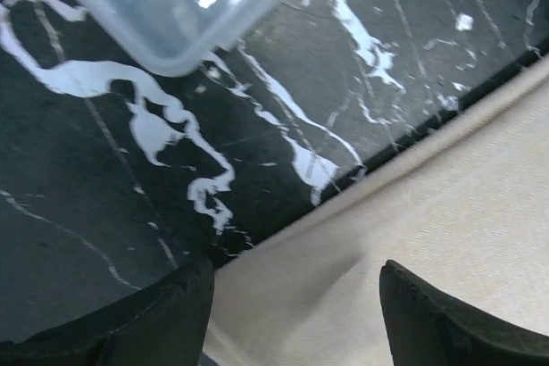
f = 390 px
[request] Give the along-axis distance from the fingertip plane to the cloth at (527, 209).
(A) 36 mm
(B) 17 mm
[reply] A
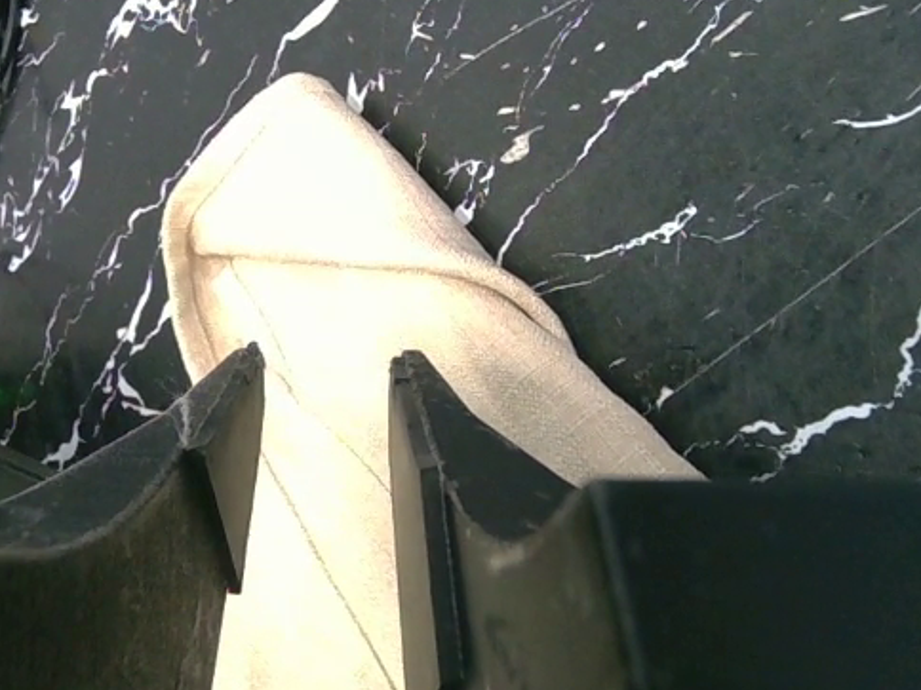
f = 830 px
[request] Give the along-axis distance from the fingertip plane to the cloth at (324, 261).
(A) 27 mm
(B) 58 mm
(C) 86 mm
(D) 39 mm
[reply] B
